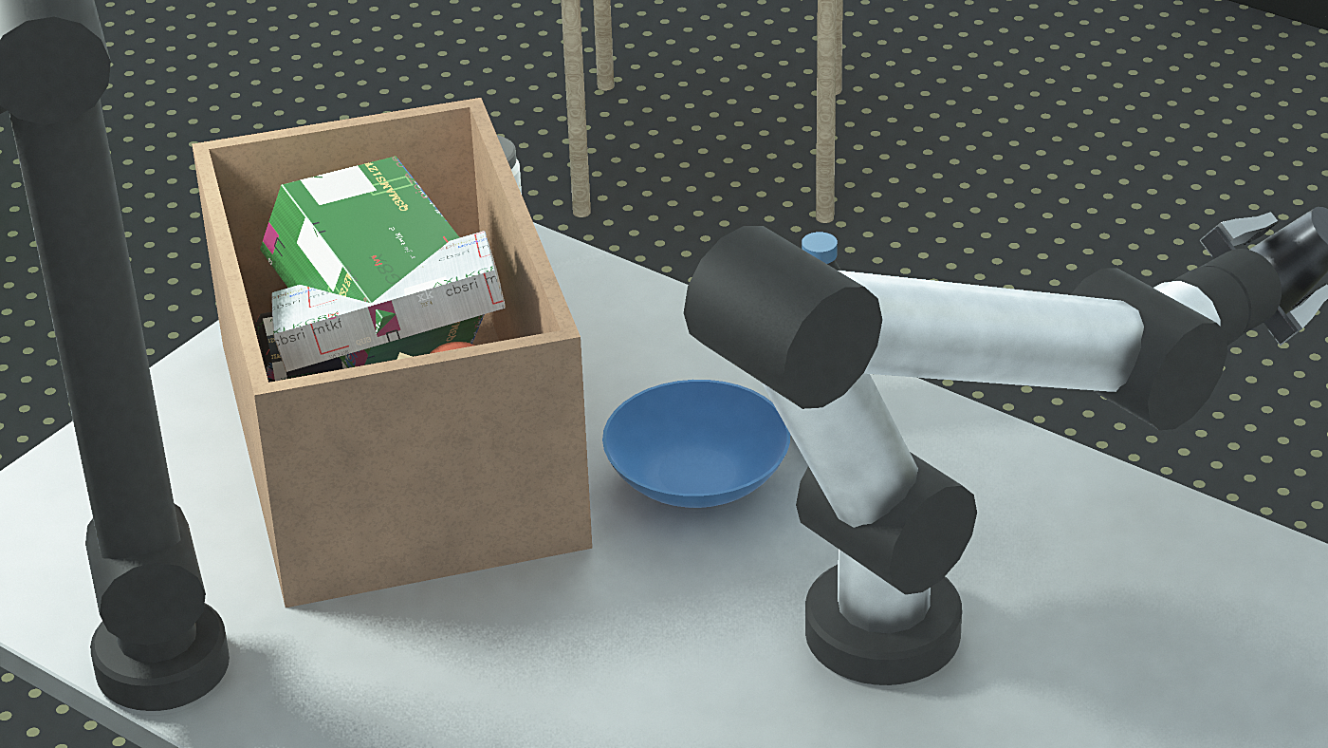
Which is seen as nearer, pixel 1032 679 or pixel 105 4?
pixel 1032 679

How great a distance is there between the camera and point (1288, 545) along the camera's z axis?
230.7 cm

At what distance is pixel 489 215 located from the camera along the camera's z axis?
8.120 ft

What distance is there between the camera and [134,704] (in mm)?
2178

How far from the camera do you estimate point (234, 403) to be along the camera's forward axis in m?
2.501

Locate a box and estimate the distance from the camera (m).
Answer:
(413,300), 2.268 m

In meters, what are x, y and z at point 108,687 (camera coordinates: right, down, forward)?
(-0.437, 0.247, 2.182)

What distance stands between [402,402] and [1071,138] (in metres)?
2.475

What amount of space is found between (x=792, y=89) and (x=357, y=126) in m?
2.224

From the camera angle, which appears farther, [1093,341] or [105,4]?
[105,4]

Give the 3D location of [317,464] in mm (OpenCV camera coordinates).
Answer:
(-275, 72, 2201)

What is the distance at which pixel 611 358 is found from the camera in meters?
2.540

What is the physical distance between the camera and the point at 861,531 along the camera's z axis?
211.0cm

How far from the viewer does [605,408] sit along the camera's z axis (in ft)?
8.138

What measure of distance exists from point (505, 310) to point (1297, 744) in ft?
2.634

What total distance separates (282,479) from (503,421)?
181 millimetres

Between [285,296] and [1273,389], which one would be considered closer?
[285,296]

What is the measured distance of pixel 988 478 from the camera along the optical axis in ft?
7.831
